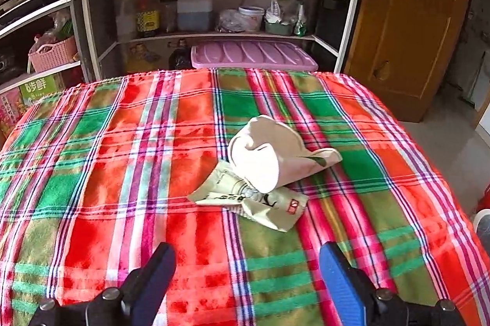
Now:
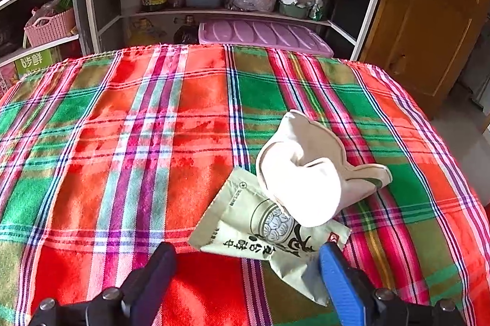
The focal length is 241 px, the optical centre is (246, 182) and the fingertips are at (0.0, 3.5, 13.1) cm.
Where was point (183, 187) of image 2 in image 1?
[181, 171]
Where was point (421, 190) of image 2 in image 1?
[375, 168]
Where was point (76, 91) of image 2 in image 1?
[92, 110]
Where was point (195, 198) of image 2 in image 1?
[190, 177]
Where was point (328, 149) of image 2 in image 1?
[287, 141]
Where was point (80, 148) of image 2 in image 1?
[102, 151]
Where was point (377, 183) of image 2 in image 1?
[319, 159]
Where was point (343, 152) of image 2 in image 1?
[301, 143]
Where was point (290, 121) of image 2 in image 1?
[251, 123]
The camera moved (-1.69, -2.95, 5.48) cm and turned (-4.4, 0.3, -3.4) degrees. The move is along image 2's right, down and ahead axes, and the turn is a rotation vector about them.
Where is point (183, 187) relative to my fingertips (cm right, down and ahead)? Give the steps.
Same point in image 1: (181, 171)
Lens distortion: small
Without the rotation = (181, 171) rotated by (4.4, -0.3, 3.4) degrees = (181, 148)
Disparity in y = 148 - 187 = -39 px
Pixels from centre = 148 - 182 = -34 px
Depth = (focal length · move down - pixels from centre · move ahead) / disparity = (241 · (-2.95) - (-34) · 5.48) / (-39) = (-710.95 - (-186.32)) / (-39) = -524.63 / (-39) = 13.5 cm
Right of the camera = (x - centre x) · depth / focal length = (183 - 246) · 13.5 / 241 = -3.5 cm
Down from the camera = (y - centre y) · depth / focal length = (187 - 182) · 13.5 / 241 = 0.3 cm
Offset = (right, down, depth) - fingertips = (-3.5, 0.3, 13.5) - (0.0, 3.5, 13.1) = (-3.5, -3.2, 0.4) cm
Would closing now pinch that exact spot? no
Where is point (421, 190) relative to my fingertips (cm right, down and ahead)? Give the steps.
Same point in image 1: (375, 168)
Lens distortion: too large to triangulate
Depth by eye ≈ 16.3 cm
Right of the camera ≈ 14.8 cm
Down from the camera ≈ 0.6 cm
Offset = (right, down, depth) - fingertips = (14.8, 0.6, 16.3) - (0.0, 3.5, 13.1) = (14.8, -2.9, 3.2) cm
Would closing now pinch that exact spot? no
